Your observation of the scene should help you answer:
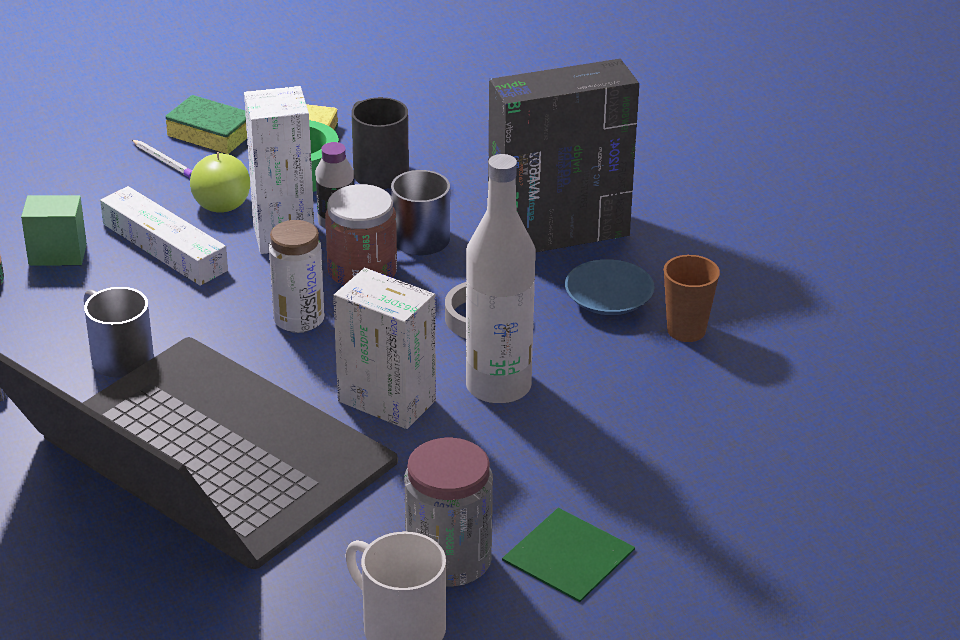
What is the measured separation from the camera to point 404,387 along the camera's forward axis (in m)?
2.243

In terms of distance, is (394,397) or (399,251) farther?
(399,251)

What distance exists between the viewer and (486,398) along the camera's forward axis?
91.21 inches

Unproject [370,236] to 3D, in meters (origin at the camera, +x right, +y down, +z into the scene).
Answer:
(-0.131, -0.100, 2.441)

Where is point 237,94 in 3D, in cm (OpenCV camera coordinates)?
(-34.1, -31.7, 286.3)

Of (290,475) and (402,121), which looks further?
(402,121)

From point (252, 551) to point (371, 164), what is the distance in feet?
2.332

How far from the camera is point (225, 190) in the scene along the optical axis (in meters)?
2.580

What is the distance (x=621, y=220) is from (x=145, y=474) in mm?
786

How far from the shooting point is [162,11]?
3.056 metres

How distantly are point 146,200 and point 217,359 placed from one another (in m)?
0.316

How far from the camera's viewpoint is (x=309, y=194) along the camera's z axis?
2.512 metres

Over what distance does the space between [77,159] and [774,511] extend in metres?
1.098

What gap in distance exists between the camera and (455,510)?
2.010 m

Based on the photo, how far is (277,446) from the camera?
2.235 metres

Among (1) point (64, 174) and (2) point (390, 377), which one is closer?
(2) point (390, 377)

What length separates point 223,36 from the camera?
299.6cm
